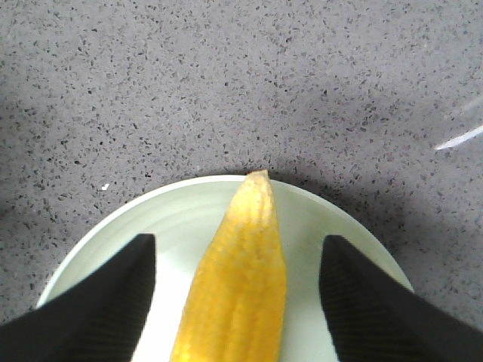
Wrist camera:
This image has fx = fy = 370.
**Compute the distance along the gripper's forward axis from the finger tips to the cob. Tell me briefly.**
Roughly 1.6 centimeters.

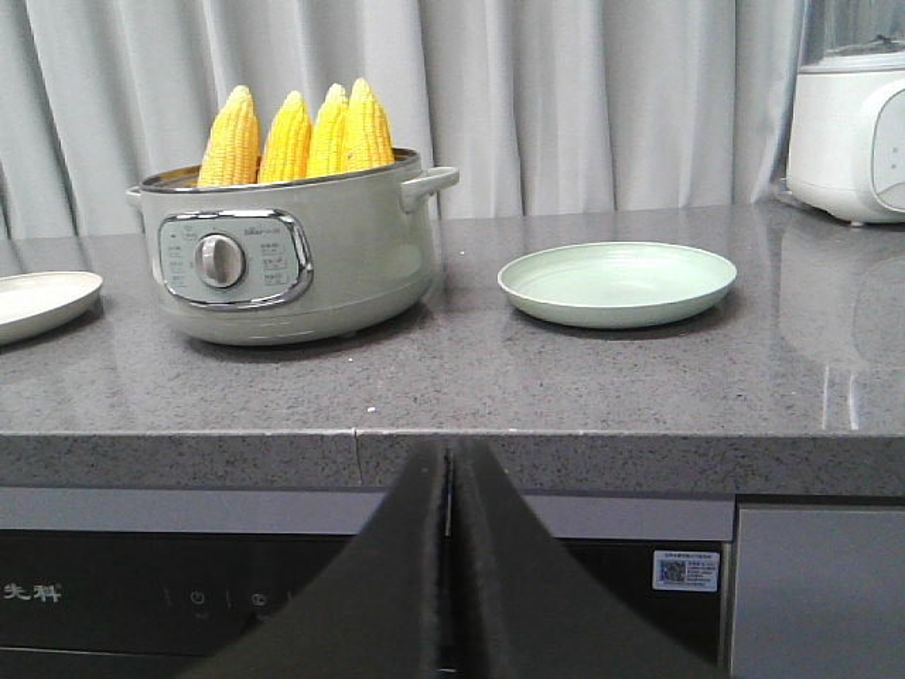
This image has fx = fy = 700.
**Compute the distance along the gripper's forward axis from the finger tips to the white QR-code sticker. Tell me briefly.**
Roughly 25.5 centimeters.

